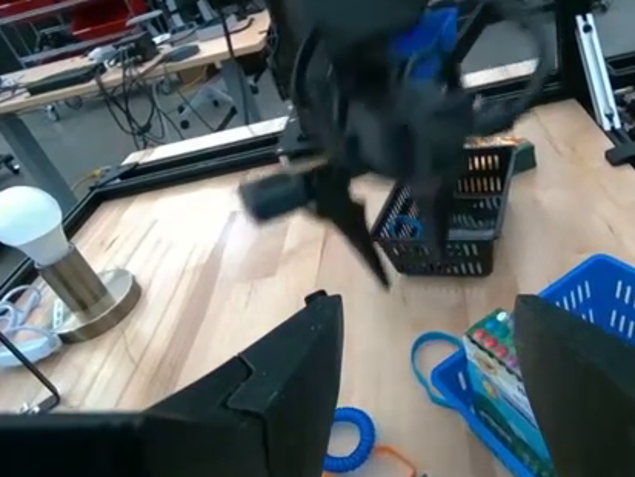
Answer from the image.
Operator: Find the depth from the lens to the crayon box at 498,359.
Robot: About 232 millimetres.
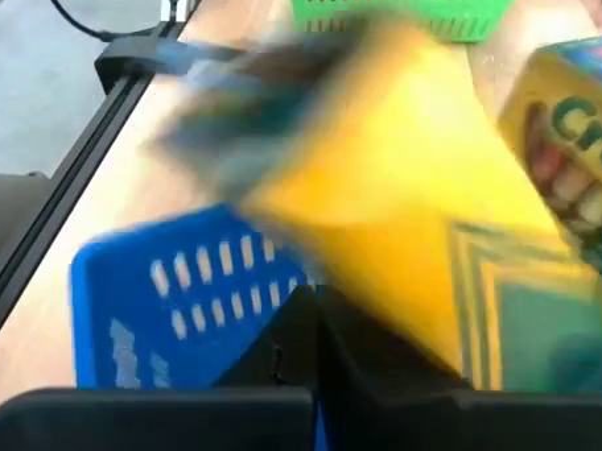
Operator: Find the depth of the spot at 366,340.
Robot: About 75 millimetres.
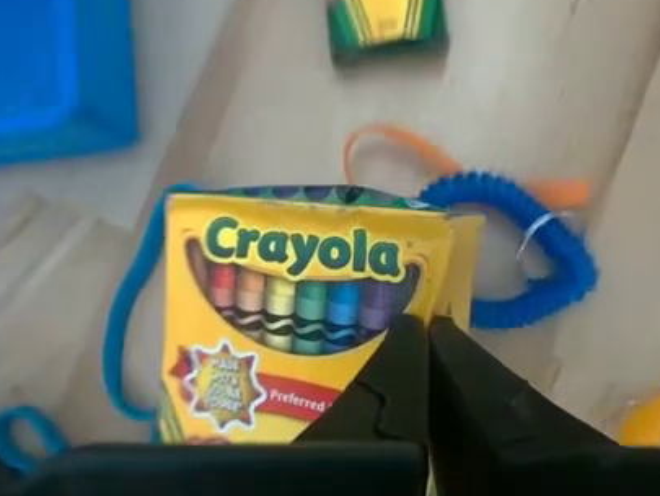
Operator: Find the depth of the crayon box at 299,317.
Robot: About 113 millimetres.
